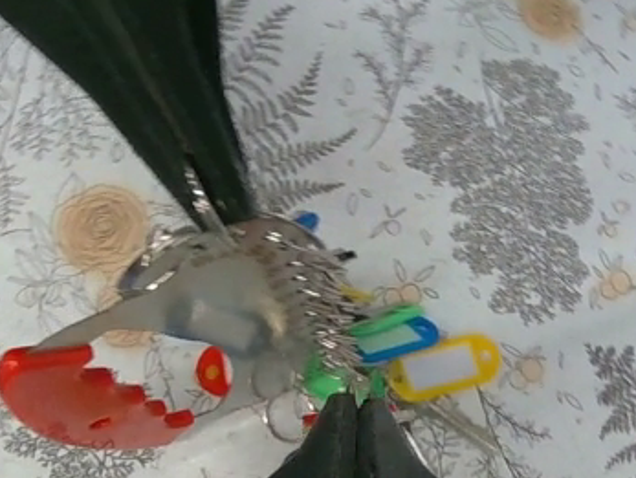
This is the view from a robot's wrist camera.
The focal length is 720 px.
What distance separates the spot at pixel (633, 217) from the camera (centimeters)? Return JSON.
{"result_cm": 32.4}

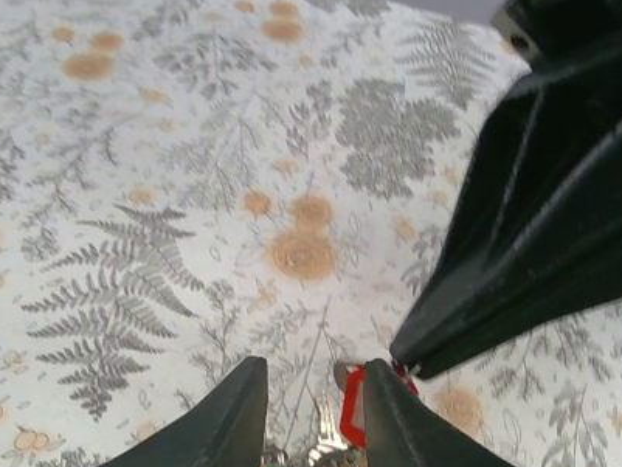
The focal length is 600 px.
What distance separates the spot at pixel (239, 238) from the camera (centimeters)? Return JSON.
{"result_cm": 40.5}

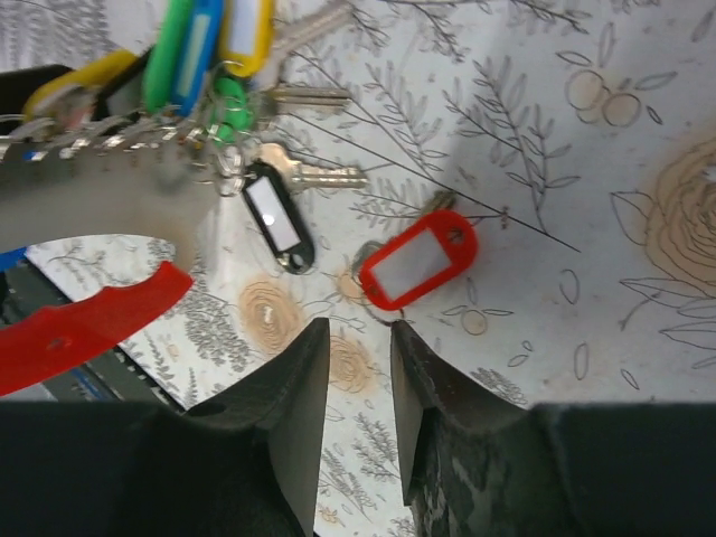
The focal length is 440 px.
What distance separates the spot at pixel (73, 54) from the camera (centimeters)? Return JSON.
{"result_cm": 22.1}

